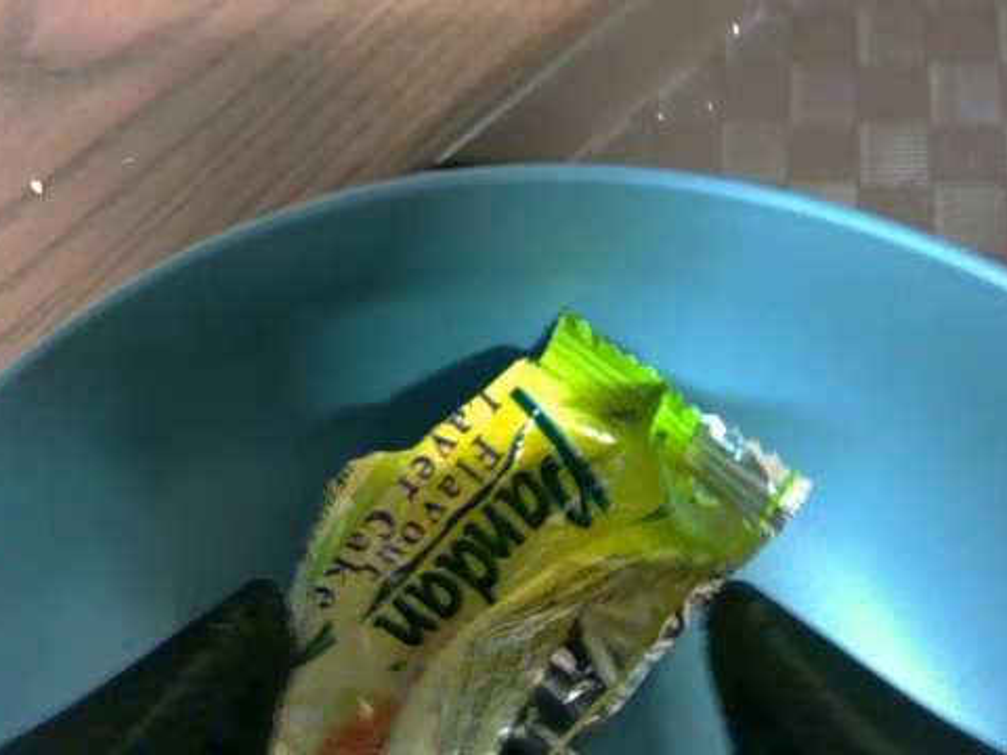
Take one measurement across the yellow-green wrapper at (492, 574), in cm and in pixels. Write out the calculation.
Real size ≈ 4.6 cm
Edges: (365, 458), (626, 695)
Size in the image = √((626 − 365)² + (695 − 458)²) = 353 px
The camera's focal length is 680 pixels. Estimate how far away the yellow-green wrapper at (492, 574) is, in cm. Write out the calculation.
Depth = focal length × real size / size in the image = 680 × 4.6 / 353 = 8.9 cm
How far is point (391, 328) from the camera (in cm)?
10.2
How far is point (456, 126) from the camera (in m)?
0.14
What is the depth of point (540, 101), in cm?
13.4
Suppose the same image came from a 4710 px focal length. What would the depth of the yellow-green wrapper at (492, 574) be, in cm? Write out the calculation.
Depth = focal length × real size / size in the image = 4710 × 4.6 / 353 = 61.4 cm
